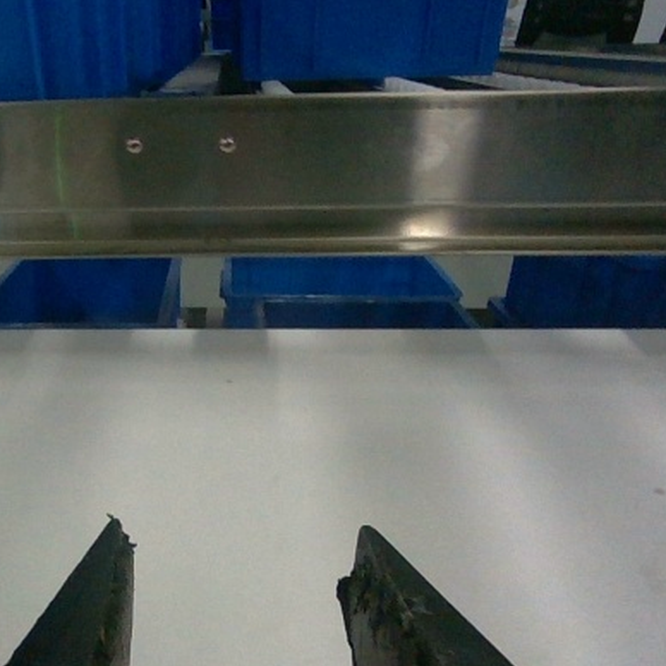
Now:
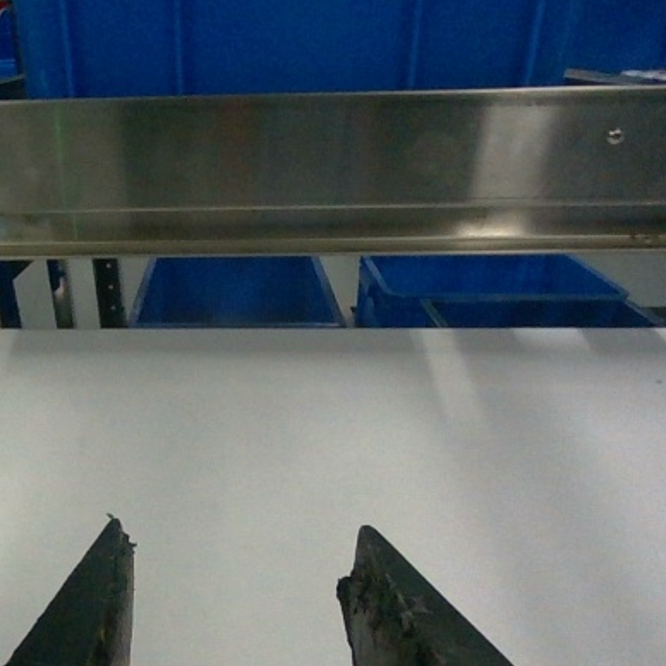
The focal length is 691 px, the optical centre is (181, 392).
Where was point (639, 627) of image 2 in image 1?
[22, 617]
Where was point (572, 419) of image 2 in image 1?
[122, 420]
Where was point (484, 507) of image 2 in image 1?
out of view
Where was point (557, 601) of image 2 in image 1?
out of view
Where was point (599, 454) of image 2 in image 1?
[121, 453]
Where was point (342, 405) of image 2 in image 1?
out of view
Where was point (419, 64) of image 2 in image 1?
out of view
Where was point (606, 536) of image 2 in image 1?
[63, 531]
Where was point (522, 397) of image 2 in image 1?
[92, 398]
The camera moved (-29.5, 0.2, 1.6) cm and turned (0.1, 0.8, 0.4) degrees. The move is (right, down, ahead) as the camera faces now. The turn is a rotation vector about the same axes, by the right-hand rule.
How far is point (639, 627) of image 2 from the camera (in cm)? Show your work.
Match in image 1: (22, 617)
Lens distortion: small
Without the rotation = (22, 617) rotated by (-0.1, -0.8, -0.4) degrees = (13, 620)
Parallax in x = 13 - 639 = -626 px
Pixels from centre = 13 - 181 = -168 px
Depth = (focal length · move right - pixels from centre · move ahead) / parallax = (691 · (-29.5) - (-168) · 1.6) / (-626) = (-20384.5 - (-268.8)) / (-626) = -20115.7 / (-626) = 32.1 cm
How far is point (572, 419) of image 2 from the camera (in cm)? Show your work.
Match in image 1: (122, 420)
Lens distortion: small
Without the rotation = (122, 420) rotated by (-0.1, -0.8, -0.4) degrees = (112, 422)
Parallax in x = 112 - 572 = -460 px
Pixels from centre = 112 - 181 = -69 px
Depth = (focal length · move right - pixels from centre · move ahead) / parallax = (691 · (-29.5) - (-69) · 1.6) / (-460) = (-20384.5 - (-110.4)) / (-460) = -20274.1 / (-460) = 44.1 cm
